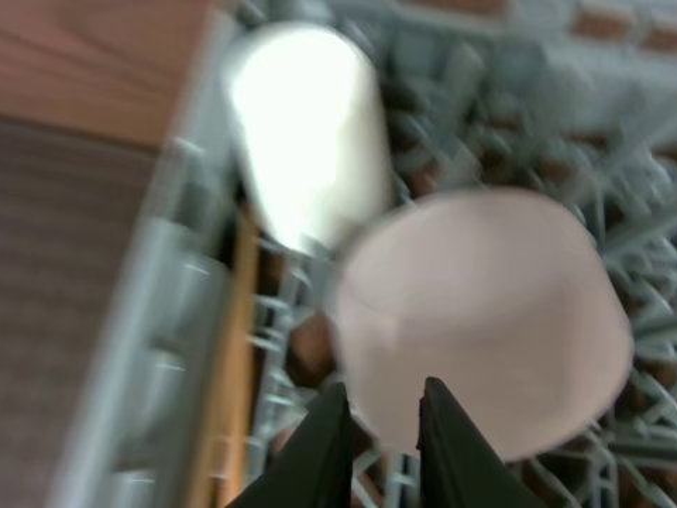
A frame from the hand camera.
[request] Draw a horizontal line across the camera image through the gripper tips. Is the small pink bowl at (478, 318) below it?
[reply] no
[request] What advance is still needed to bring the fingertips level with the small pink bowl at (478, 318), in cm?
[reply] 6.6
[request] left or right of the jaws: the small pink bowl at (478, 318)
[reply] right
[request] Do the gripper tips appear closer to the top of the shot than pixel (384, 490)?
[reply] yes
